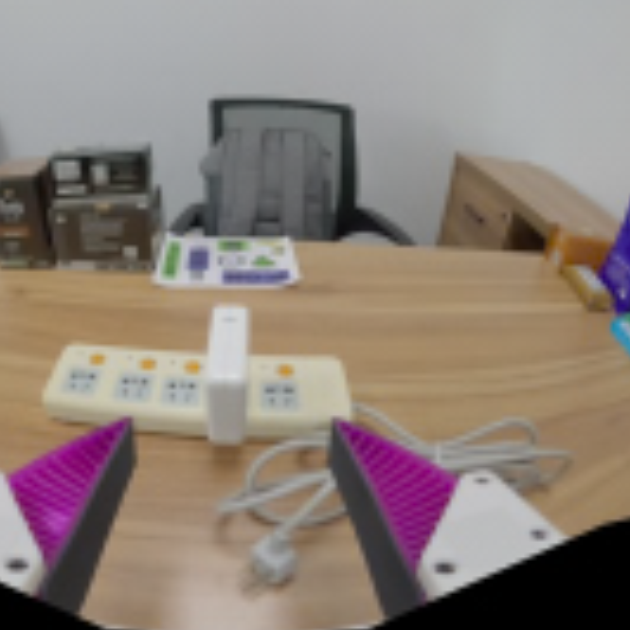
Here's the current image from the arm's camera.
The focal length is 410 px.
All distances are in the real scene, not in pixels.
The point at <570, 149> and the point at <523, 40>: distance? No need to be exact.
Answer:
About 554mm
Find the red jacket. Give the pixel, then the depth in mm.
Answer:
Not in view
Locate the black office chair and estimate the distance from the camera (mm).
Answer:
<348, 172>, 1111mm
